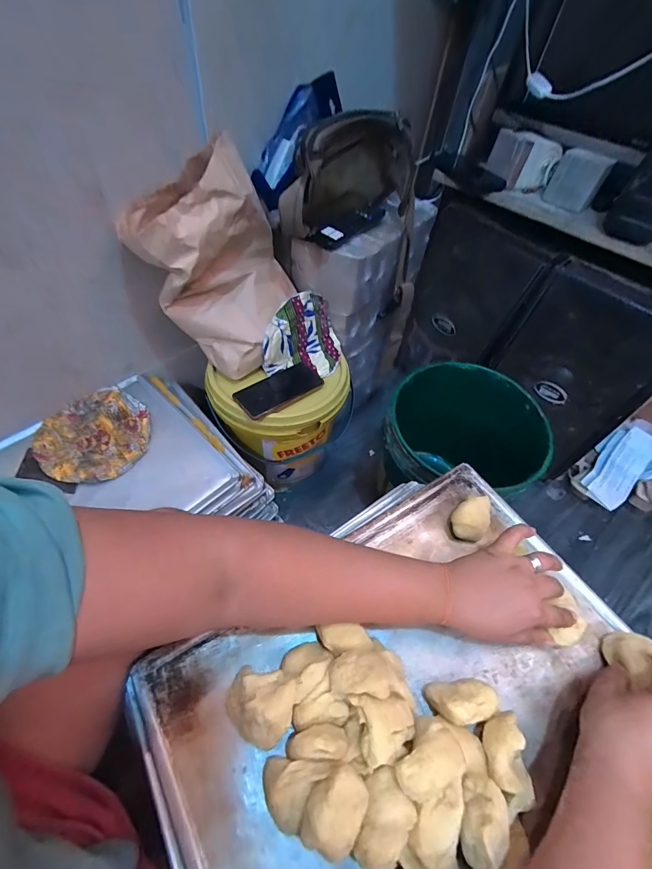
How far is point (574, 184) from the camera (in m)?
0.620
